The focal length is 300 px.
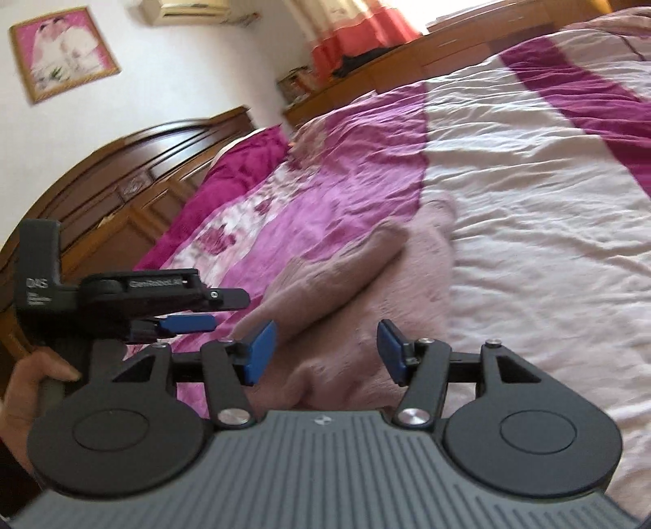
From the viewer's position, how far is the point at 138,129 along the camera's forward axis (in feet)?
4.112

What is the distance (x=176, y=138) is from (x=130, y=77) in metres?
0.508

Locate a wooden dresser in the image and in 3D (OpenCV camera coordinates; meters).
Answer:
(366, 69), at (0.312, -1.367, 1.949)

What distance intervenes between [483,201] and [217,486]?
0.380 meters

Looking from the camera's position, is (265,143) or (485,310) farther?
(265,143)

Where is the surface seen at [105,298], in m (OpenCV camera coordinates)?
(-0.131, 0.027, 0.146)

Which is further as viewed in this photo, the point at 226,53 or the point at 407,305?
the point at 226,53

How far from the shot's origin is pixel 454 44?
160.1 cm

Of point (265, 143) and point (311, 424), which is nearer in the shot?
point (311, 424)

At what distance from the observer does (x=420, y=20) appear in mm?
1903

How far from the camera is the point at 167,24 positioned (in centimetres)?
146.5

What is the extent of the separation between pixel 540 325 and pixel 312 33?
2.688 meters

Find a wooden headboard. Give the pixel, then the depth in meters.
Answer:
[102,183], 1.018 meters

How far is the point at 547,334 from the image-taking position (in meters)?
0.160

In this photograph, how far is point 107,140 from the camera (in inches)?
43.04

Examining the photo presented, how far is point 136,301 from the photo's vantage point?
161mm

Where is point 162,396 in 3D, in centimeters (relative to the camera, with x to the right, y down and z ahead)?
(-3.8, 3.3, 5.8)

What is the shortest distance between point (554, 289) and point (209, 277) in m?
0.651

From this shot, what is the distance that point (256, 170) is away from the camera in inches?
44.94
